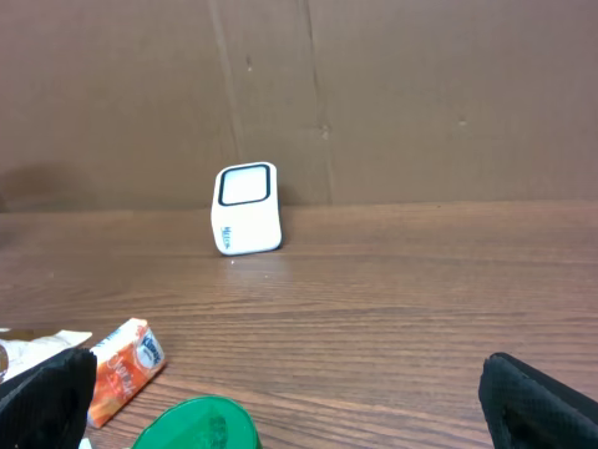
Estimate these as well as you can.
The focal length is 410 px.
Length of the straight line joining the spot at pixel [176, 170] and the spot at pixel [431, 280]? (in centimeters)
Roughly 48.3 cm
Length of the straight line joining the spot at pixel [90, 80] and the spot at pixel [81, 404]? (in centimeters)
Roughly 73.6 cm
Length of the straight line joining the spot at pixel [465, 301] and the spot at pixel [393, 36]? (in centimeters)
Roughly 34.4 cm
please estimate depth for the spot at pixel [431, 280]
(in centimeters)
Roughly 43.4 cm
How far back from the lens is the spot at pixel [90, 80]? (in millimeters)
Roughly 688 mm
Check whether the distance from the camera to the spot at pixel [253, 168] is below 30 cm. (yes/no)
No
